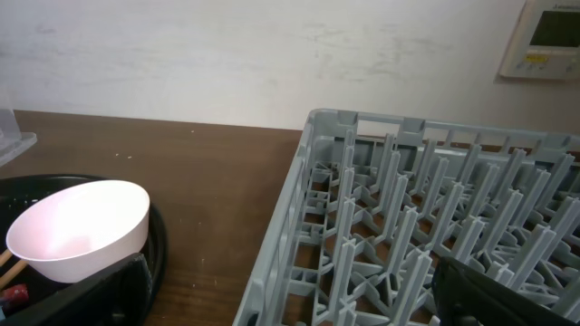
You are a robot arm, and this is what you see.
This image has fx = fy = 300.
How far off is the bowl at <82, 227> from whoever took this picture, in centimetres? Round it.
~33 centimetres
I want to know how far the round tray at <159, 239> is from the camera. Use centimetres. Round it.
~30 centimetres
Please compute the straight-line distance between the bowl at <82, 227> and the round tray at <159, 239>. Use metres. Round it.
~0.11 metres
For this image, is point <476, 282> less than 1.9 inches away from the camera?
no
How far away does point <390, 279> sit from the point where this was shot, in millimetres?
~287 millimetres
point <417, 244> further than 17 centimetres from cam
yes
